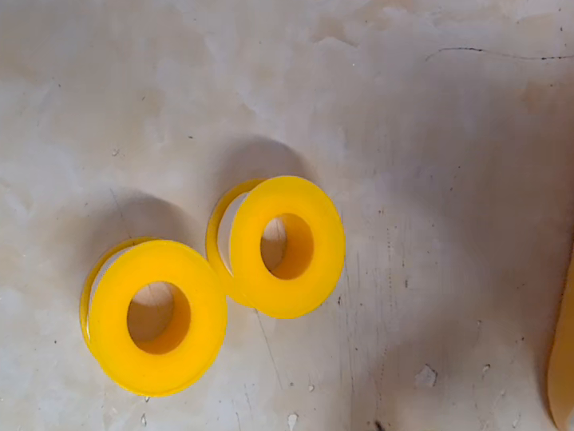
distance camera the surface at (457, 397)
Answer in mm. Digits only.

316

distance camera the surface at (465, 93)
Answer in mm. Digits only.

321

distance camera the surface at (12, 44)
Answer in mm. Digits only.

201

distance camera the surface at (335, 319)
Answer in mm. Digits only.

279

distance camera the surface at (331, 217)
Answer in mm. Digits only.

249

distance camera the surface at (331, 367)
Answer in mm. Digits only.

278

